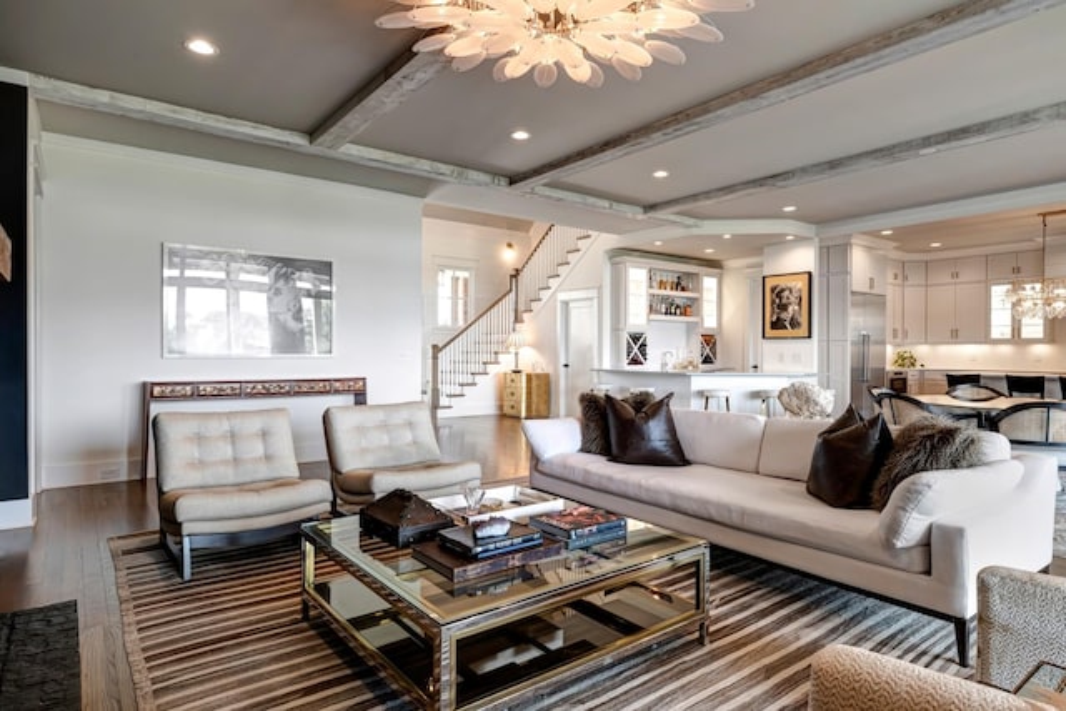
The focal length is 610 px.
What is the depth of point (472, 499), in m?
2.973
